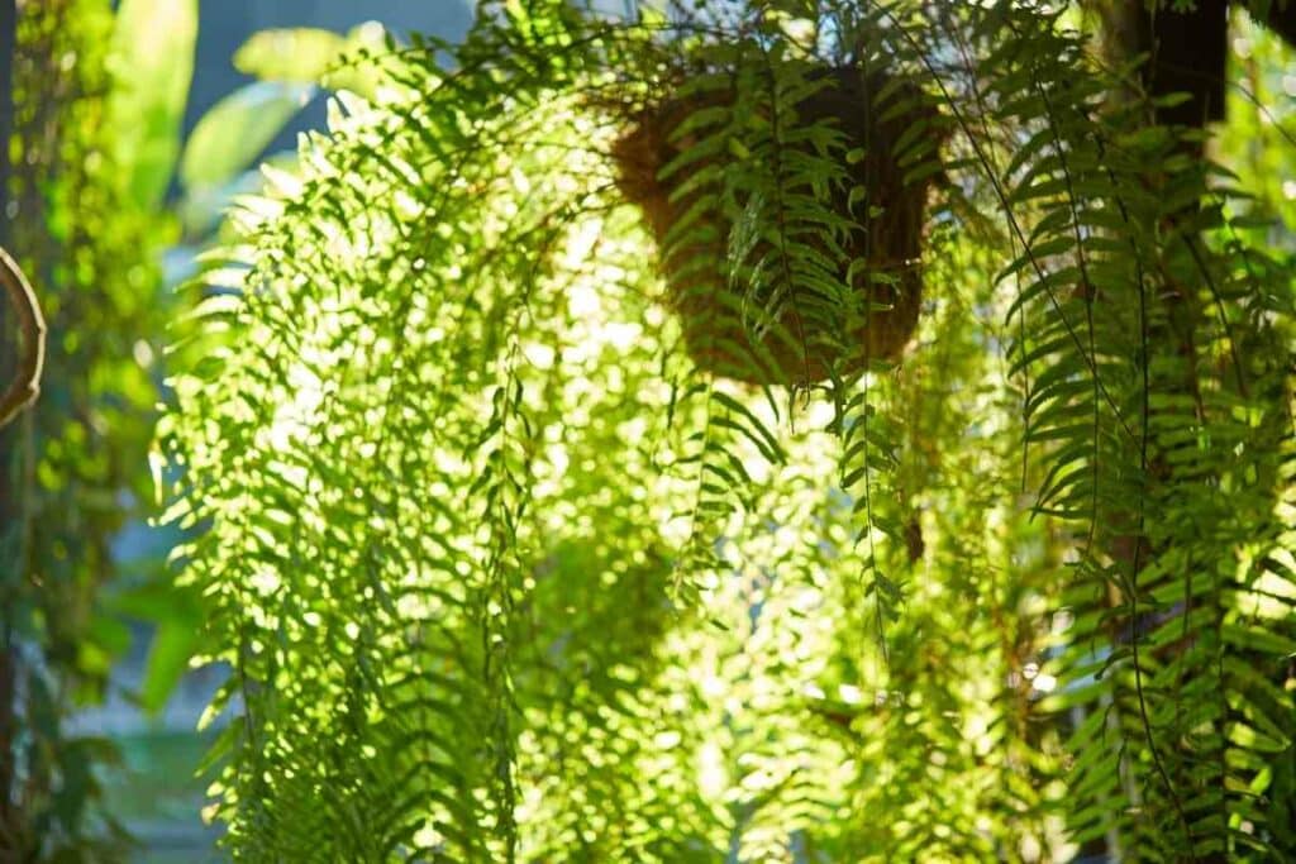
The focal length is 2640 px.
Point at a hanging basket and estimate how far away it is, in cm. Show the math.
Location: (865, 240)
Edge pixels: (667, 280), (929, 186)
Apparent size = sqrt((929 - 667)**2 + (280 - 186)**2) = 278 px
True size ~ 21.0 cm
Depth = focal length * true size / apparent size = 2640 * 21.0 / 278 = 199.4 cm
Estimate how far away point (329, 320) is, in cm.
212.4
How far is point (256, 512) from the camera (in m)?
2.04
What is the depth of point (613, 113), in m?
2.09
